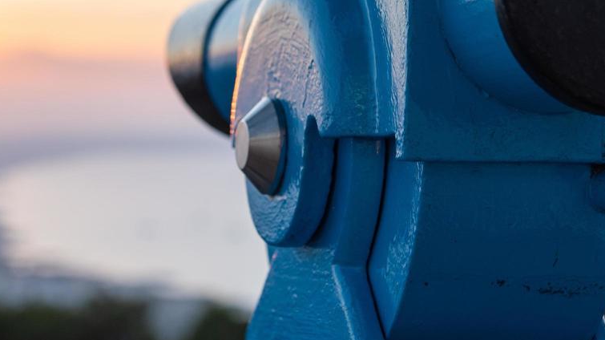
Input: How far away does the silver metal knob sit from the point where this was shot (mm)?
Output: about 892 mm
Input: is the camera less than 2000 mm away from the point at (450, 221)
Output: yes
Input: How far off is the point at (450, 179) from whoever took this picture (mm)?
Output: about 822 mm
Input: What's the distance to the point at (469, 325) from the camera position (mm)?
Output: about 845 mm
